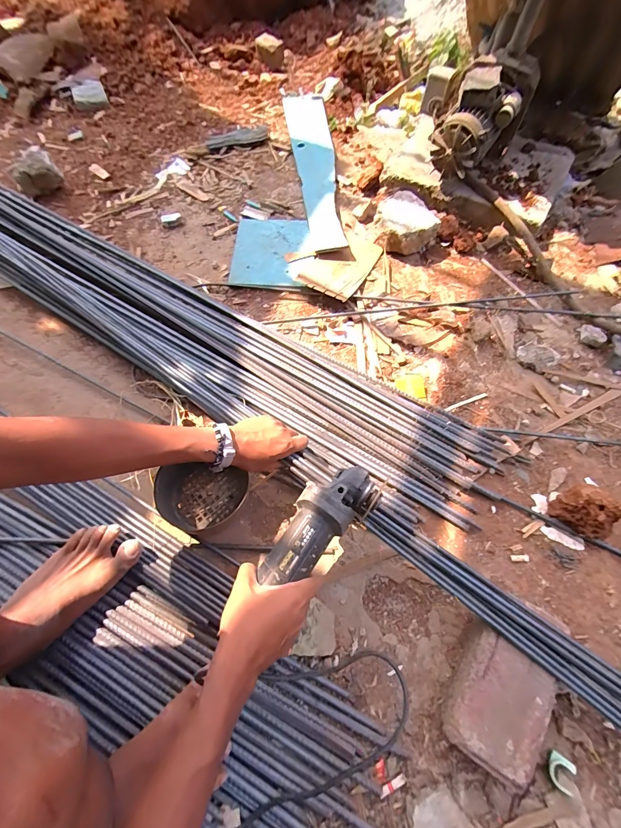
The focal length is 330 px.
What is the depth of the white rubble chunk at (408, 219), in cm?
83.6
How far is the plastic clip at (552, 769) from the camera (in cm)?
42.0
